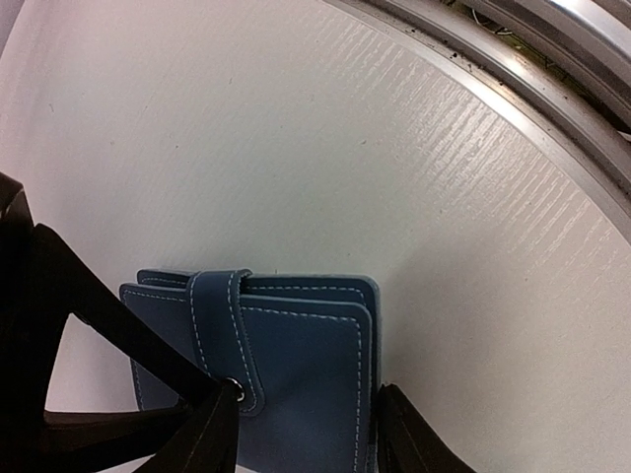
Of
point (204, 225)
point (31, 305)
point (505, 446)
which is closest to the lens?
point (31, 305)

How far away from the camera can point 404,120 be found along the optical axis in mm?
92

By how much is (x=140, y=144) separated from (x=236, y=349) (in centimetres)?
10.9

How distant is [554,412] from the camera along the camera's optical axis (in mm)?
72

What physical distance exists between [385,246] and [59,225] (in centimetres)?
21.6

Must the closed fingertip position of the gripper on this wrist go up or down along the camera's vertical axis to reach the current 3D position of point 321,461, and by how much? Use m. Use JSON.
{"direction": "down", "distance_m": 0.021}

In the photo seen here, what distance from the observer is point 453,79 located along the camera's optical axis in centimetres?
8.5

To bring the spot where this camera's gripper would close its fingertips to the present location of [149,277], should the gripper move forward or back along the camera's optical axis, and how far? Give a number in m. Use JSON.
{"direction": "forward", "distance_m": 0.038}

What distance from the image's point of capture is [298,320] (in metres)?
0.089

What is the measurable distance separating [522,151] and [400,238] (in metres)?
0.043

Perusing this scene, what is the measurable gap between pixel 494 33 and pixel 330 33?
58mm

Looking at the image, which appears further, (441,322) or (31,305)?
(441,322)

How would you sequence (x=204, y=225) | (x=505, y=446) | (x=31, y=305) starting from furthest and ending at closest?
(x=204, y=225), (x=505, y=446), (x=31, y=305)

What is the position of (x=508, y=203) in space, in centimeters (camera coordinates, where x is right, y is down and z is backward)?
(5.5, -0.7, -8.0)

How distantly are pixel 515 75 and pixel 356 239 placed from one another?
0.079 m

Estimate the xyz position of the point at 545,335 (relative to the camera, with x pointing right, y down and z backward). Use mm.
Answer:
(67, 30, -75)

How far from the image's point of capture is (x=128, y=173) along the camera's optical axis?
0.150m

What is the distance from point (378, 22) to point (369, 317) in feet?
0.310

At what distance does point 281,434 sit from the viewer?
0.096 m

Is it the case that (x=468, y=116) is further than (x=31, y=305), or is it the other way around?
(x=468, y=116)

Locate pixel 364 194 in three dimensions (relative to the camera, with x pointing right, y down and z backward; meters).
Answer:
(0.017, -0.011, -0.098)

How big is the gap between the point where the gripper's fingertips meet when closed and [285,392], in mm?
7

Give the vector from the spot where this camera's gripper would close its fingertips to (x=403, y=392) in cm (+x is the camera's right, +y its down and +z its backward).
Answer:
(3.1, -0.2, 0.0)

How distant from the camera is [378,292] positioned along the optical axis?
0.095 m

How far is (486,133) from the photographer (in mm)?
82

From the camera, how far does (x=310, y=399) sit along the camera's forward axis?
0.090m

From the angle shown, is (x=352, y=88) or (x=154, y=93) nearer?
(x=352, y=88)
